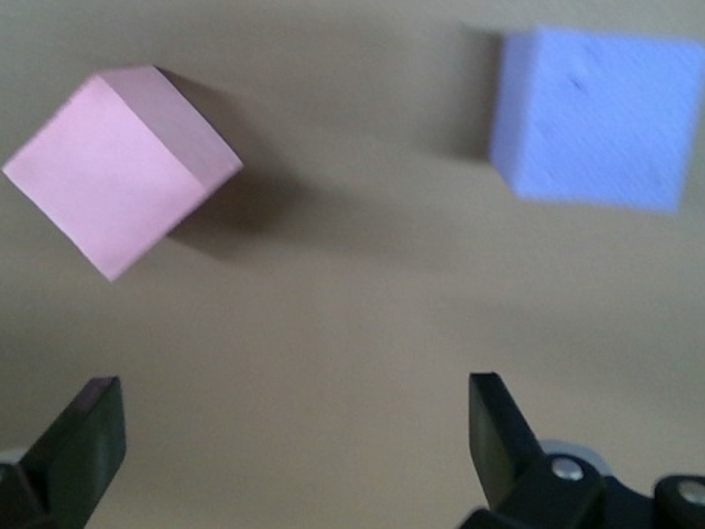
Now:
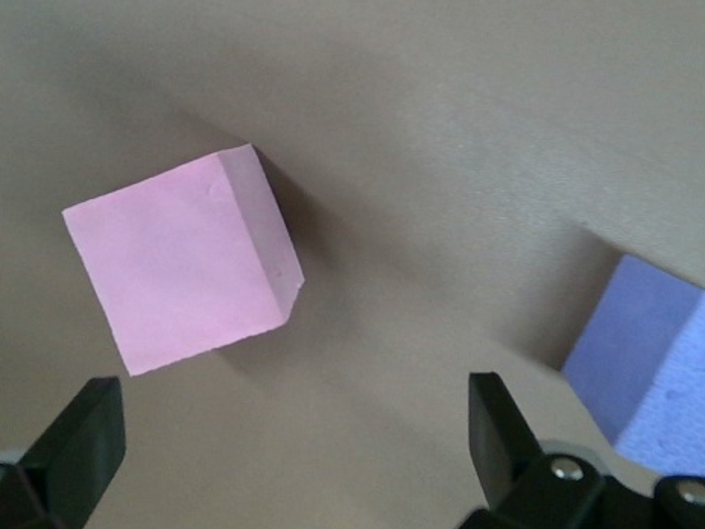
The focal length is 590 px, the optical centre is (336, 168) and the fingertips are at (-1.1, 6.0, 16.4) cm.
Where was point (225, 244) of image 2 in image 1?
[135, 144]
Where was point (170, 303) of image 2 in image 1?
[114, 209]
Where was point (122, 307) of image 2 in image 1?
[80, 227]
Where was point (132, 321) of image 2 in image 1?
[92, 236]
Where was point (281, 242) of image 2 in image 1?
[203, 135]
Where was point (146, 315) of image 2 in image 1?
[100, 226]
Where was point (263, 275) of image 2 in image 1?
[175, 159]
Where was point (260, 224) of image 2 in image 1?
[166, 121]
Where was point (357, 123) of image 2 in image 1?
[231, 12]
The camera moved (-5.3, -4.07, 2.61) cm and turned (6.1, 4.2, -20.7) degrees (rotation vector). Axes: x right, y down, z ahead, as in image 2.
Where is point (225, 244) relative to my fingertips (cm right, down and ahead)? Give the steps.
In image 1: (135, 144)
Lens distortion: small
Corrected for the turn = (135, 144) rotated by (-6.1, -4.2, 20.7) degrees = (98, 127)
Disparity in x = 98 - 225 = -127 px
Pixels from centre = 98 - 336 = -238 px
Depth = (focal length · move right - pixels from centre · move ahead) / disparity = (590 · (-5.3) - (-238) · 2.61) / (-127) = (-3127 - (-621.18)) / (-127) = -2505.82 / (-127) = 19.7 cm
Right of the camera = (x - centre x) · depth / focal length = (225 - 336) · 19.7 / 590 = -3.7 cm
Down from the camera = (y - centre y) · depth / focal length = (244 - 168) · 19.7 / 590 = 2.5 cm
Offset = (right, down, depth) - fingertips = (-3.7, 2.5, 19.7) - (-1.1, 6.0, 16.4) = (-2.6, -3.5, 3.3) cm
Is that point where the fingertips would close? no
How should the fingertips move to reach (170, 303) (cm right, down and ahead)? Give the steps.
In image 1: (114, 209)
Lens distortion: small
Corrected for the turn = (114, 209) rotated by (-6.1, -4.2, 20.7) degrees = (51, 181)
Disparity in y = 181 - 303 = -122 px
Pixels from centre = 181 - 168 = 13 px
Depth = (focal length · move down - pixels from centre · move ahead) / disparity = (590 · (-4.07) - 13 · 2.61) / (-122) = (-2401.3 - 33.93) / (-122) = -2435.23 / (-122) = 20.0 cm
Right of the camera = (x - centre x) · depth / focal length = (170 - 336) · 20.0 / 590 = -5.6 cm
Down from the camera = (y - centre y) · depth / focal length = (303 - 168) · 20.0 / 590 = 4.6 cm
Offset = (right, down, depth) - fingertips = (-5.6, 4.6, 20.0) - (-1.1, 6.0, 16.4) = (-4.5, -1.4, 3.6) cm
Is that point where the fingertips would close? no
